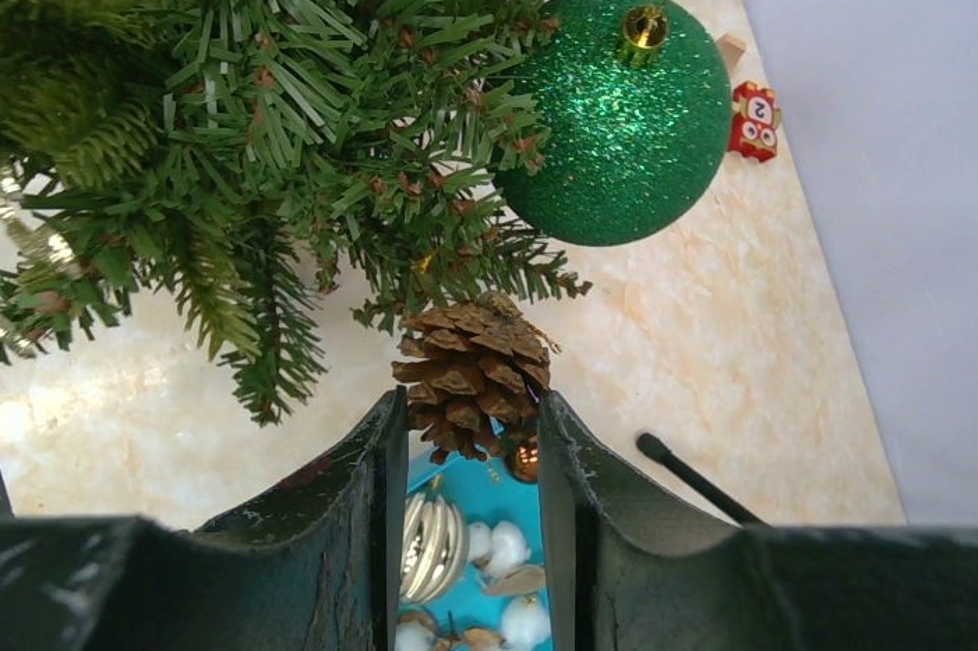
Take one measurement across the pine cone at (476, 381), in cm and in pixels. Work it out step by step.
Actual size ≈ 3.5 cm
Edge pixels: (452, 305), (499, 454)
Size in the image = √((499 − 452)² + (454 − 305)²) = 156 px
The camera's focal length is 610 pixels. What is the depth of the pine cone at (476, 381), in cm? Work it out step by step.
Depth = focal length × actual size / size in the image = 610 × 3.5 / 156 = 13.7 cm
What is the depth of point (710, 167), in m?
0.176
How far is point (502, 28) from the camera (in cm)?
15.2
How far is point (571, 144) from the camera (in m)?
0.160
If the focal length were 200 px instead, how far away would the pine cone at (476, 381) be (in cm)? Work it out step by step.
Depth = focal length × actual size / size in the image = 200 × 3.5 / 156 = 4.5 cm
